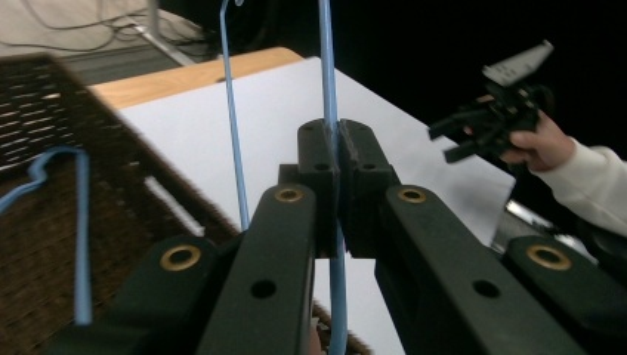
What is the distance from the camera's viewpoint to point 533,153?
1.462ft

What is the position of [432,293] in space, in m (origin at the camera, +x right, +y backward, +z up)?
(0.022, -0.058, -0.021)

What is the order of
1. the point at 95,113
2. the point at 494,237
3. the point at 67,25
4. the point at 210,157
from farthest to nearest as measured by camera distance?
the point at 67,25
the point at 494,237
the point at 210,157
the point at 95,113

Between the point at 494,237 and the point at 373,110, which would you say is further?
the point at 373,110

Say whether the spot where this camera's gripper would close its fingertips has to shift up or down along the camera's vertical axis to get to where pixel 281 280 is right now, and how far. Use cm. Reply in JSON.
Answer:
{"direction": "down", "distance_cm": 2.2}

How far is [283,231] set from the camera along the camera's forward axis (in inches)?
2.64

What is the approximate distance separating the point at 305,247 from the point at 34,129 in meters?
0.39

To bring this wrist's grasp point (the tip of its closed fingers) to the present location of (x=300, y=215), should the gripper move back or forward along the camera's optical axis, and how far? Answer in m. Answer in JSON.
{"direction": "back", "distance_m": 0.036}

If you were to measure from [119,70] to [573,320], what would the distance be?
2.09 m

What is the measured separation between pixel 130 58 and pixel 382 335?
206.7 cm

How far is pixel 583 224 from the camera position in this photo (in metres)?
0.46

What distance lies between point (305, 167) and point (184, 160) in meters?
0.36

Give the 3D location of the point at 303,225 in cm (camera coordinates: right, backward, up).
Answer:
(-0.2, -6.9, -1.0)

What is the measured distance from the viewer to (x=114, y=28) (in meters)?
2.02

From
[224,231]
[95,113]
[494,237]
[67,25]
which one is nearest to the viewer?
[224,231]

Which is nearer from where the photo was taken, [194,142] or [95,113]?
[95,113]

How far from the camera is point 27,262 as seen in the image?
0.889 feet

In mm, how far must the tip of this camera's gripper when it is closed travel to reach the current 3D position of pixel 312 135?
11

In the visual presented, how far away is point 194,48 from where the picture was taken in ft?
7.07

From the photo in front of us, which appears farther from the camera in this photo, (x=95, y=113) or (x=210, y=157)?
(x=210, y=157)

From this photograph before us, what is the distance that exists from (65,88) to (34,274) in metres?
0.17

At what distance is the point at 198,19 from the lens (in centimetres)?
218.5

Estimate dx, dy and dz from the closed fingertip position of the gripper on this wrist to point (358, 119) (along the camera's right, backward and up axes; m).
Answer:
(0.081, -0.505, 0.107)

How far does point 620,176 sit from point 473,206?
0.18 m

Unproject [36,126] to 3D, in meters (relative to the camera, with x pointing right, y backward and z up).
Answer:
(-0.283, -0.324, 0.052)

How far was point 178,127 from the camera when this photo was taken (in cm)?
45.3

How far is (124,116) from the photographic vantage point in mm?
439
